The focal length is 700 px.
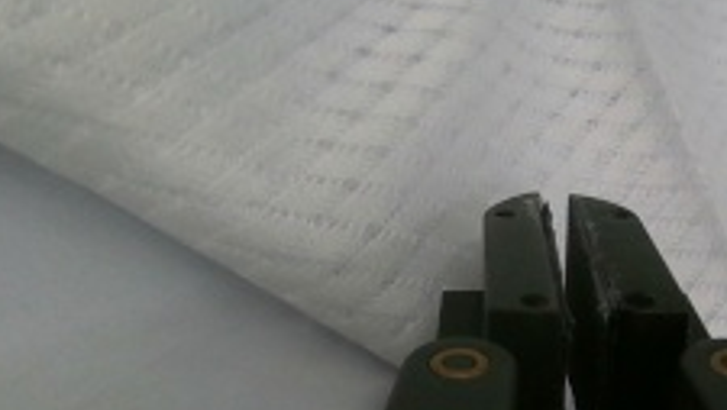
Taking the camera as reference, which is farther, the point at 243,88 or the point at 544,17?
the point at 544,17

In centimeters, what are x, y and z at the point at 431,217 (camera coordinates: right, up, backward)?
(1.0, -0.2, -9.8)

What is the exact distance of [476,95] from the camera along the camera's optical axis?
10.6 centimetres

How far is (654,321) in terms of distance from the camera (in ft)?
0.23

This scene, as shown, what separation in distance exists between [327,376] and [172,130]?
0.04m

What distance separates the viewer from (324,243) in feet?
0.30

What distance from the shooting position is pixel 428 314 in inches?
3.67

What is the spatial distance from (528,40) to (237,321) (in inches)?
2.50

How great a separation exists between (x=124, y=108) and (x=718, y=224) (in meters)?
0.09

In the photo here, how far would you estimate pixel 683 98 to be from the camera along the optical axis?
123mm

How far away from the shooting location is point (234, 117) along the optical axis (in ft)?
0.31

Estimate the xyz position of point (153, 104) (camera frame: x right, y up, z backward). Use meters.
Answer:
(-0.025, 0.012, -0.092)

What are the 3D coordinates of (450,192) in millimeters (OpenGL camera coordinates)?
(13, 2, -100)

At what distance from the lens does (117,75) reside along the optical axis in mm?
92

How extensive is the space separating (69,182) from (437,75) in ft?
0.17

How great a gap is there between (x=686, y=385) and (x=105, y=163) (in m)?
0.07

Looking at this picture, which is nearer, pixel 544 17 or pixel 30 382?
pixel 30 382

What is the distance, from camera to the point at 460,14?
0.11 meters

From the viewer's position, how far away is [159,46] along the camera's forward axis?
9.5 cm
